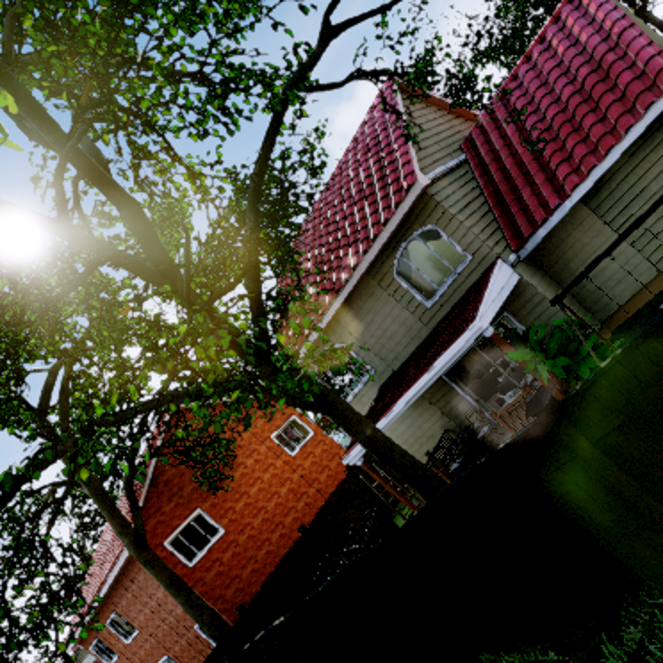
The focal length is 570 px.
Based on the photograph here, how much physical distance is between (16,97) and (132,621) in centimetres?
2415

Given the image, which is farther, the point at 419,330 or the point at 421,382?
the point at 419,330

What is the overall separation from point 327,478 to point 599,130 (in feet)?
65.0

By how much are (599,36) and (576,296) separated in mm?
6185

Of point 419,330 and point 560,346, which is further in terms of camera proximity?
point 419,330

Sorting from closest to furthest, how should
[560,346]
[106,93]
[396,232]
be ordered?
[106,93], [560,346], [396,232]

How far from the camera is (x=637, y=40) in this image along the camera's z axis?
1209 centimetres

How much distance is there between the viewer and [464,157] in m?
16.9

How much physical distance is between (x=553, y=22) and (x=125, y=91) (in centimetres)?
1238

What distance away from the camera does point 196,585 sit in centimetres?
2162

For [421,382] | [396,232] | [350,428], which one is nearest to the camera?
[350,428]

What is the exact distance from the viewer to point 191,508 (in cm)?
2347

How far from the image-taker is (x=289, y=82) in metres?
8.15

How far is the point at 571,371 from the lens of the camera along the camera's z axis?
11206mm

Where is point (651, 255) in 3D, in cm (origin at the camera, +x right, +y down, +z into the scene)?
(780, -184, 1313)

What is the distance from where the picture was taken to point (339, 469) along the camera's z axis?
1100 inches

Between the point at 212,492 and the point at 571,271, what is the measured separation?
1691 centimetres

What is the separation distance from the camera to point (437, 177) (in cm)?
1508

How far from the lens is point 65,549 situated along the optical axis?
7.34 metres

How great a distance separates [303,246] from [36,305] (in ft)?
36.9

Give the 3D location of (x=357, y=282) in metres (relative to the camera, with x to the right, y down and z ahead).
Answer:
(0.80, -1.34, 16.17)

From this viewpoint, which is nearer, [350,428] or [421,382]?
[350,428]

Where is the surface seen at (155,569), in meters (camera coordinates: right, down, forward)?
(-5.59, 7.76, 18.94)
